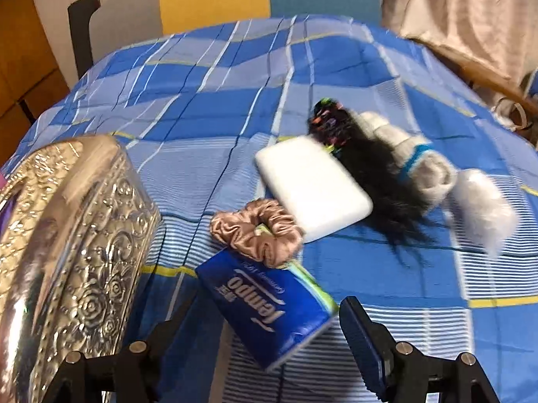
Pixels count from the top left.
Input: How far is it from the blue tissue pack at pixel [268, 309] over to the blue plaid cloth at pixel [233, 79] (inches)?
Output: 17
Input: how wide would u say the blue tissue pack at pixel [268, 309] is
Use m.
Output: 0.05
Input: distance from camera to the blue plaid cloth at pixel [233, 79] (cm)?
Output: 39
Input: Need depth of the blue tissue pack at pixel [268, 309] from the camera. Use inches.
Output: 5
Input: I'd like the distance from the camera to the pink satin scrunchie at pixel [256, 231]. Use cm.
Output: 15
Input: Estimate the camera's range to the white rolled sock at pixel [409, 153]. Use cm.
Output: 15
